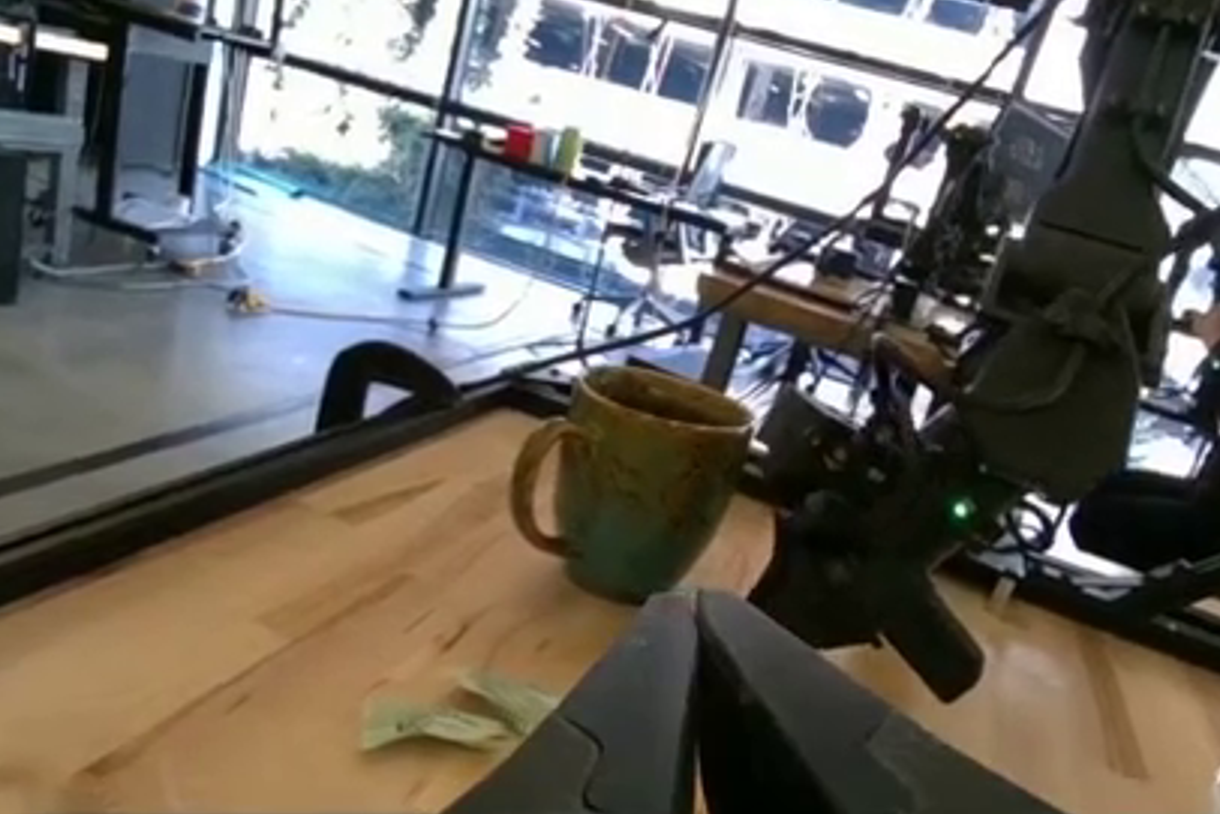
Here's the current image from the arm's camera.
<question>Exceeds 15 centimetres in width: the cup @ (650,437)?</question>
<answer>no</answer>
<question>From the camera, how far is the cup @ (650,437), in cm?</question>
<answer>Roughly 49.8 centimetres.</answer>
